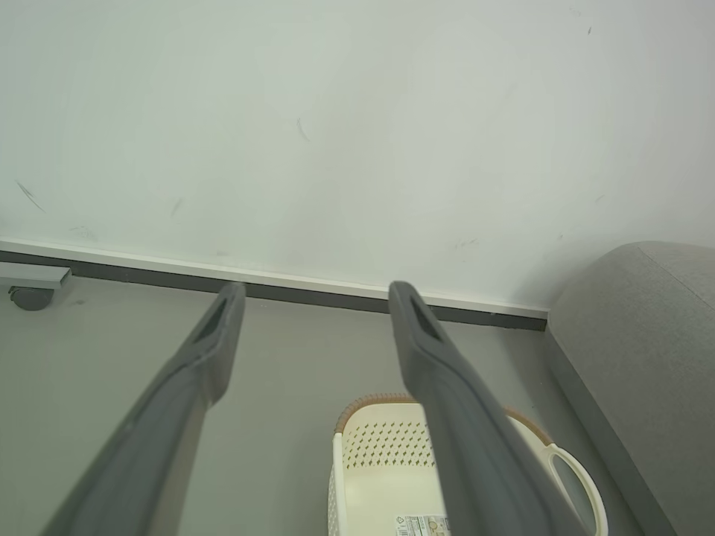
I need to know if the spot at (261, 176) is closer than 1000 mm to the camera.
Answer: Yes.
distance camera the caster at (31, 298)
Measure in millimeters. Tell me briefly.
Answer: 553 mm from the camera.
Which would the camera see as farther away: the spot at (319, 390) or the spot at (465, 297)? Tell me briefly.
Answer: The spot at (465, 297) is deeper.
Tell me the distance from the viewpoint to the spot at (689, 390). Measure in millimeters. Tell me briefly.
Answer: Maybe 503 mm.
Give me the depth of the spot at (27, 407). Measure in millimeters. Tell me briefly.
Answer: The spot at (27, 407) sits about 445 mm away.
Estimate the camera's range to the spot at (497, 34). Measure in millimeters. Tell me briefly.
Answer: Around 562 mm.
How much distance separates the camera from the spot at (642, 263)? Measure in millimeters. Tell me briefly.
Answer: Its depth is about 635 mm.
